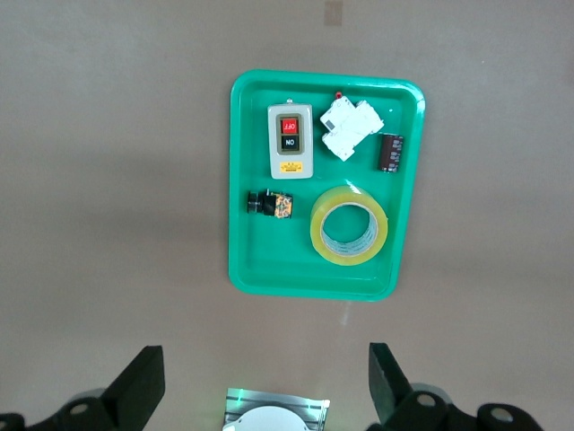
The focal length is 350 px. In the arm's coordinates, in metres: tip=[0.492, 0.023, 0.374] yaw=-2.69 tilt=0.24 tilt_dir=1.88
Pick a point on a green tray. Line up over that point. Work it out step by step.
Green tray: pixel (260, 260)
Spot straight below the gripper: (290, 180)
Offset right in the picture ≈ -0.051 m
Offset up in the picture ≈ -0.131 m
Picture right, in the arm's axes = (cos(yaw), sin(yaw)) = (cos(-2.69), sin(-2.69)) = (-0.900, -0.436)
Picture up, in the arm's axes = (-sin(yaw), cos(yaw)) = (0.436, -0.900)
Move = offset right · picture right + offset up · picture up = -0.051 · (-0.900, -0.436) + (-0.131) · (0.436, -0.900) = (-0.011, 0.140) m
Goal = tip + move = (0.492, 0.023) + (-0.011, 0.140) = (0.481, 0.163) m
Distance to move = √((-0.011)² + 0.140²) = 0.140 m
Lined up already (within 0.02 m)? 0.140 ≥ 0.02, so no
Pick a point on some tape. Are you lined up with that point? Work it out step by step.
Tape: pixel (350, 227)
Spot straight below the gripper: (290, 180)
Offset right in the picture ≈ 0.092 m
Offset up in the picture ≈ -0.076 m
Picture right, in the arm's axes = (cos(yaw), sin(yaw)) = (cos(-2.69), sin(-2.69)) = (-0.900, -0.436)
Picture up, in the arm's axes = (-sin(yaw), cos(yaw)) = (0.436, -0.900)
Move = offset right · picture right + offset up · picture up = 0.092 · (-0.900, -0.436) + (-0.076) · (0.436, -0.900) = (-0.116, 0.028) m
Goal = tip + move = (0.492, 0.023) + (-0.116, 0.028) = (0.376, 0.051) m
Distance to move = √((-0.116)² + 0.028²) = 0.119 m
Lined up (within 0.02 m)? 0.119 ≥ 0.02, so no
